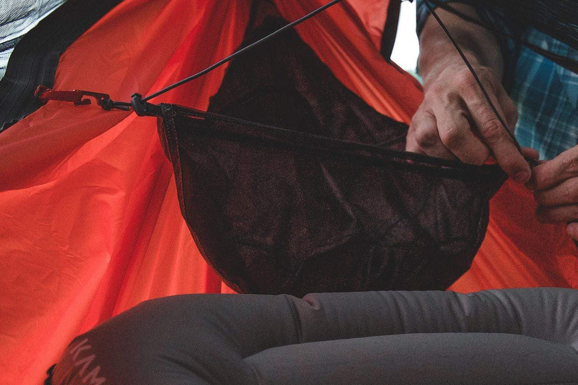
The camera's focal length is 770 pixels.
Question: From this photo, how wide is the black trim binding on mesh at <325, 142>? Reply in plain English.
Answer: roughly 1.4 centimeters

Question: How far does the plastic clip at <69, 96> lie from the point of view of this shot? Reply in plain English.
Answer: Around 71.9 centimeters.

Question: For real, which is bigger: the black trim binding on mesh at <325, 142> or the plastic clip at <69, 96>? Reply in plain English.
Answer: bigger is the black trim binding on mesh

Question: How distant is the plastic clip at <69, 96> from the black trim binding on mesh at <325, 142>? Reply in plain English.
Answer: Roughly 24.4 centimeters in a straight line.

